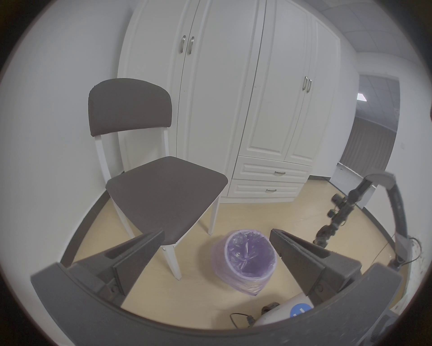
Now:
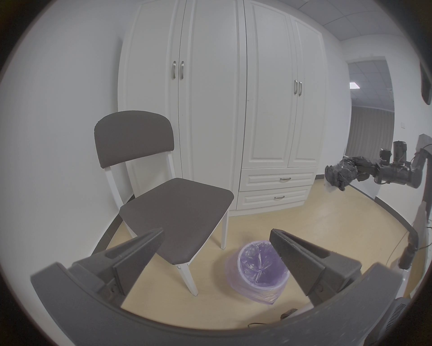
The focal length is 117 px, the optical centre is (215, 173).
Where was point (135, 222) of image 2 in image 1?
[121, 197]
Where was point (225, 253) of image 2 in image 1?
[212, 238]
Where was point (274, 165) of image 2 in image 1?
[271, 157]
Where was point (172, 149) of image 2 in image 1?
[169, 125]
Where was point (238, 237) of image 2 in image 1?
[226, 224]
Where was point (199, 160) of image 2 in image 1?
[195, 141]
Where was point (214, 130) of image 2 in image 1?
[216, 111]
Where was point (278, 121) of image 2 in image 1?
[282, 113]
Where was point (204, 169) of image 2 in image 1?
[199, 151]
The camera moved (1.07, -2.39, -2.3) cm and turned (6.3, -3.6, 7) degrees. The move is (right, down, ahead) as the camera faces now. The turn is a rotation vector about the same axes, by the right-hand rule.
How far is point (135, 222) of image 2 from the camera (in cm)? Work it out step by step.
Match in image 1: (121, 197)
Lens distortion: too large to triangulate
Depth: about 33.1 cm
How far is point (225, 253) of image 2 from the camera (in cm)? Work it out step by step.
Match in image 1: (212, 238)
Lens distortion: too large to triangulate
Depth: about 65.6 cm
